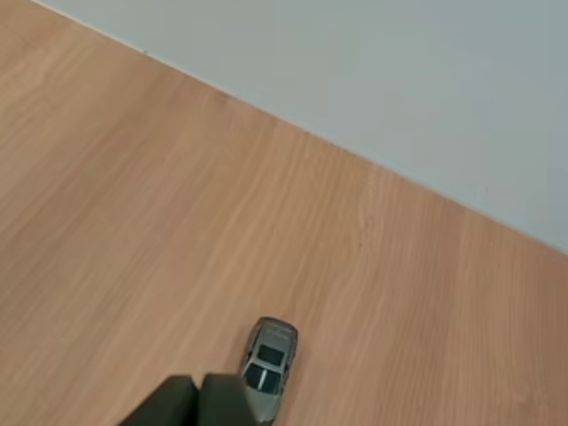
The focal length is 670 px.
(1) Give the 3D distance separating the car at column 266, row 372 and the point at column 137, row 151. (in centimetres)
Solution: 19.0 cm
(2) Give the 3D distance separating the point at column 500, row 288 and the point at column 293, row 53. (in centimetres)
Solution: 23.1 cm
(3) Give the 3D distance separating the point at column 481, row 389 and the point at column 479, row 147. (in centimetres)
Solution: 18.4 cm
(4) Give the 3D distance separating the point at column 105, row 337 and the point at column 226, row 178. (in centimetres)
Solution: 15.8 cm
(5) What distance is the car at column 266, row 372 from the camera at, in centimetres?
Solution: 34.5 cm
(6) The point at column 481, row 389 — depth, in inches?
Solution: 16.3 in
